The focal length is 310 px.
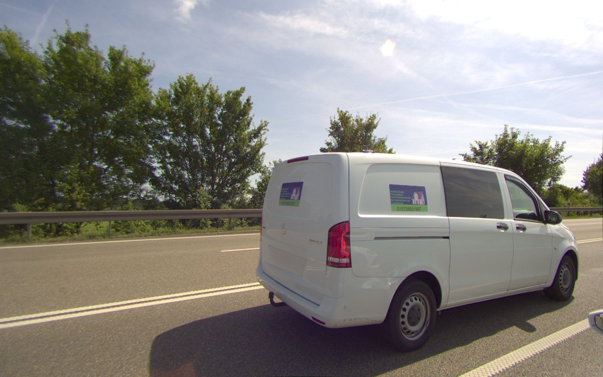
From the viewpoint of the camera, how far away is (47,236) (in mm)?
9306

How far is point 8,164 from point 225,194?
12774mm

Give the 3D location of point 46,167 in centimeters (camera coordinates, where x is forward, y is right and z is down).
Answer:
(1120, -932, -80)

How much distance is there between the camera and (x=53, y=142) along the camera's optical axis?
1139cm

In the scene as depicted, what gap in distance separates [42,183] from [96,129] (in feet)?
9.11

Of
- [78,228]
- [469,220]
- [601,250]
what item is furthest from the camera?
[78,228]

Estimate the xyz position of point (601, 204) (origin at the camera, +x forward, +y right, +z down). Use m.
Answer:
(28.53, 27.48, 1.24)

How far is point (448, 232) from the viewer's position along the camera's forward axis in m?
3.25

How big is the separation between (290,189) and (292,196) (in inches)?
2.1

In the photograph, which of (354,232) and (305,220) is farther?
(354,232)

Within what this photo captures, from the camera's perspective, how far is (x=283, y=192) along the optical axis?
237 cm

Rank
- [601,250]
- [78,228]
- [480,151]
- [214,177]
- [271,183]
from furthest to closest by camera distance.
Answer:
[480,151]
[78,228]
[601,250]
[271,183]
[214,177]

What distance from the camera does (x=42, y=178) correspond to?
35.6 ft

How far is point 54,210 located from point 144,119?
18.0ft

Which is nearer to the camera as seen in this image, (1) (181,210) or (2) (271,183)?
(1) (181,210)

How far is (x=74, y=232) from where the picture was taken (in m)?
11.0

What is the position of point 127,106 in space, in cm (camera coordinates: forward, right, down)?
(1312, -750, -342)

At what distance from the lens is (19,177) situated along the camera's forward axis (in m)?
10.6

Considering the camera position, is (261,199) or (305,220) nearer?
(261,199)

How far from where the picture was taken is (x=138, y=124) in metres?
14.5

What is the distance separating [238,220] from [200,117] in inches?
547

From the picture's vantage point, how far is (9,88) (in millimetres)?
12377

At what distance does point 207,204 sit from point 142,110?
13.3m
